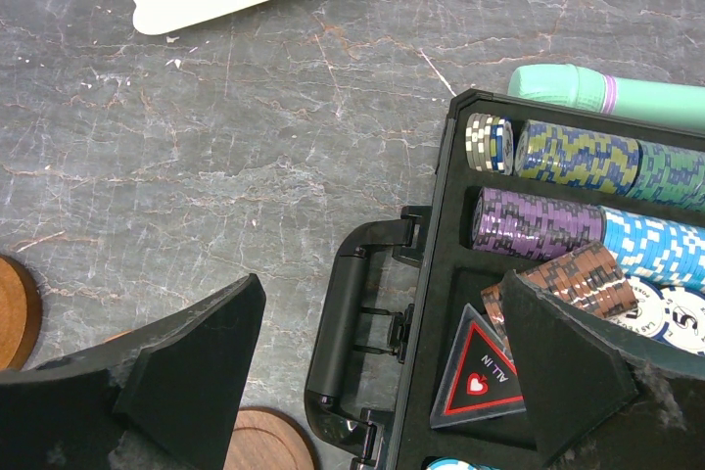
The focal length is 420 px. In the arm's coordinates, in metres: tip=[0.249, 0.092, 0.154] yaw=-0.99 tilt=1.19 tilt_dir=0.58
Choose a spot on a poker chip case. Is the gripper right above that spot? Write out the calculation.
Poker chip case: pixel (389, 438)
Going straight down, the gripper lands at: (382, 324)
Error right in the picture ≈ 0.003 m
Error up in the picture ≈ -0.064 m
Picture right, in the arm's axes = (cos(yaw), sin(yaw)) = (cos(-0.99), sin(-0.99)) = (0.549, -0.836)
Picture up, in the arm's axes = (-sin(yaw), cos(yaw)) = (0.836, 0.549)
Move = error right · picture right + error up · picture up = 0.003 · (0.549, -0.836) + (-0.064) · (0.836, 0.549) = (-0.052, -0.038) m
Goal = tip + move = (0.249, 0.092) + (-0.052, -0.038) = (0.197, 0.054) m
Distance to move = √((-0.052)² + (-0.038)²) = 0.064 m
Lined up (within 0.02 m)? 0.064 ≥ 0.02, so no
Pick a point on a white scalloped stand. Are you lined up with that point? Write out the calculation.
White scalloped stand: pixel (155, 23)
Going straight down, the gripper lands at: (382, 324)
Error right in the picture ≈ -0.181 m
Error up in the picture ≈ 0.229 m
Picture right, in the arm's axes = (cos(yaw), sin(yaw)) = (cos(-0.99), sin(-0.99)) = (0.549, -0.836)
Picture up, in the arm's axes = (-sin(yaw), cos(yaw)) = (0.836, 0.549)
Move = error right · picture right + error up · picture up = -0.181 · (0.549, -0.836) + 0.229 · (0.836, 0.549) = (0.092, 0.277) m
Goal = tip + move = (0.249, 0.092) + (0.092, 0.277) = (0.341, 0.369) m
Distance to move = √(0.092² + 0.277²) = 0.292 m
Lined up (within 0.02 m)? 0.292 ≥ 0.02, so no
